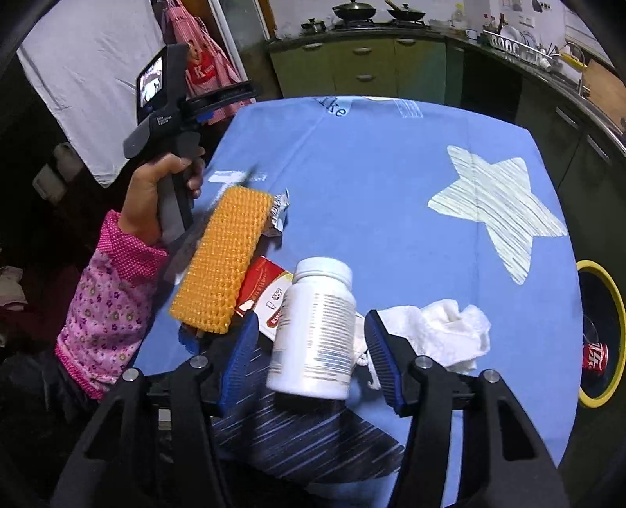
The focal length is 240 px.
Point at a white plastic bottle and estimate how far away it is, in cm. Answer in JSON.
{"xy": [315, 332], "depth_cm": 12.6}
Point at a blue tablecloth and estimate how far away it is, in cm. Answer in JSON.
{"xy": [372, 164], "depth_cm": 30.3}
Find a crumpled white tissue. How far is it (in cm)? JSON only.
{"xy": [438, 332], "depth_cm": 13.8}
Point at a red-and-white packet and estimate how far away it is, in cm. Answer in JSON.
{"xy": [261, 291], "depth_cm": 19.2}
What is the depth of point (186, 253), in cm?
28.9
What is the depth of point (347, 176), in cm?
29.9
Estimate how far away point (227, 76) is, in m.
0.913
